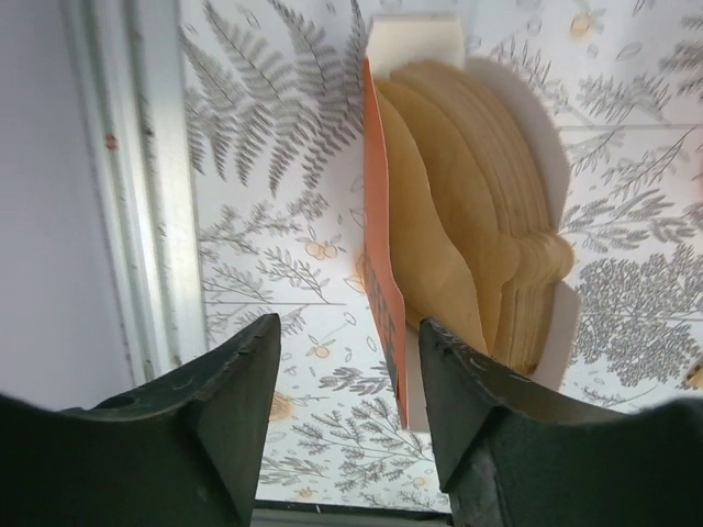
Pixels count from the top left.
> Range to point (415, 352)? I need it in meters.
about 0.164 meters
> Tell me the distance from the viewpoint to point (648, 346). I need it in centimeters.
about 28.8 centimeters
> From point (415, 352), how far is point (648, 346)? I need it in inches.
about 8.6 inches
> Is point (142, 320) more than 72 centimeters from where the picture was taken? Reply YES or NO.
NO
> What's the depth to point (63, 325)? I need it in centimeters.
about 27.6 centimeters
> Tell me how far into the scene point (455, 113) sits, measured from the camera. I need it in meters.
about 0.184 meters
